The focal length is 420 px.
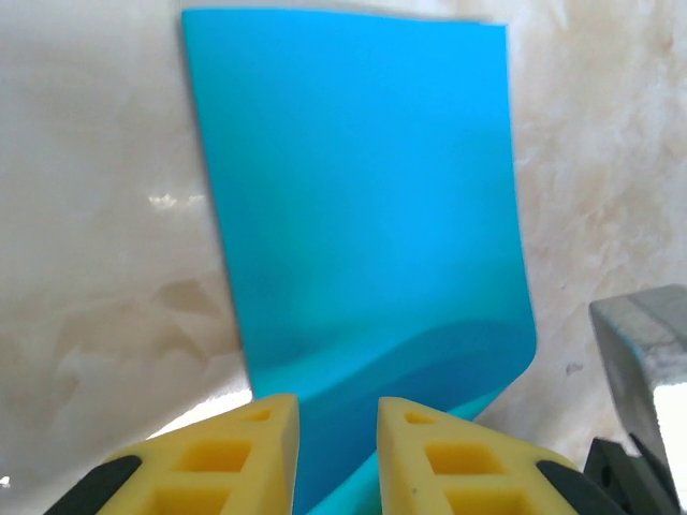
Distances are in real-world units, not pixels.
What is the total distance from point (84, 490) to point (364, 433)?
0.09m

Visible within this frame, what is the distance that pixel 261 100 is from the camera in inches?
3.85

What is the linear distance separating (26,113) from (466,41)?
0.380ft

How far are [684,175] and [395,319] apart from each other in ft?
0.66

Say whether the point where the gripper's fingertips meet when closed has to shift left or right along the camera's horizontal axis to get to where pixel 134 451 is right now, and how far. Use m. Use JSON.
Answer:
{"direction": "left", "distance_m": 0.032}

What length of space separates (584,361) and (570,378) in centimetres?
1.2

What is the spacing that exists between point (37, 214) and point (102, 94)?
2.6cm

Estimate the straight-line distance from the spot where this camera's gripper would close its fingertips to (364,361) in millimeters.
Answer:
33

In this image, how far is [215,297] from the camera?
10.1 centimetres

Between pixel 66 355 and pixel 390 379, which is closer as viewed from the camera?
pixel 66 355

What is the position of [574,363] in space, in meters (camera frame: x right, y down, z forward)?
(0.110, 0.047, 0.193)

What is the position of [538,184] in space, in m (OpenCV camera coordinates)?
(0.075, -0.029, 0.157)

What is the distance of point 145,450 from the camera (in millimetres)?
66

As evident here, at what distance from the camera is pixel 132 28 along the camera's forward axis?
83 millimetres

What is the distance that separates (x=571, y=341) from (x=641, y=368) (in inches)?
4.84

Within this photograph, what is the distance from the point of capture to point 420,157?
0.409 ft

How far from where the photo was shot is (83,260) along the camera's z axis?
85mm

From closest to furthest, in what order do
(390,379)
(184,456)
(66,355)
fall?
1. (184,456)
2. (66,355)
3. (390,379)

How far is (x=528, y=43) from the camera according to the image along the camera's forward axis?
0.14 metres

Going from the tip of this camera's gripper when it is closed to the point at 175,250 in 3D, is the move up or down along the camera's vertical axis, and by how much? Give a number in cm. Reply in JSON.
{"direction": "up", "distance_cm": 3.7}

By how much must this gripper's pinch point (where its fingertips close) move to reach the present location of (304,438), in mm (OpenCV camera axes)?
(-10, 16, 25)

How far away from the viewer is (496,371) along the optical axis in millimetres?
162

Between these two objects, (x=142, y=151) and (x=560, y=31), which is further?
(x=560, y=31)

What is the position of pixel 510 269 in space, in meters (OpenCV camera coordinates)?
(0.064, 0.003, 0.156)

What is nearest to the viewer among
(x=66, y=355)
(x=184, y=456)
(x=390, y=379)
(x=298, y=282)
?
(x=184, y=456)

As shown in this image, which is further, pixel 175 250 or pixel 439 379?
pixel 439 379

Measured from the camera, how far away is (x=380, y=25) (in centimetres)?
11.1
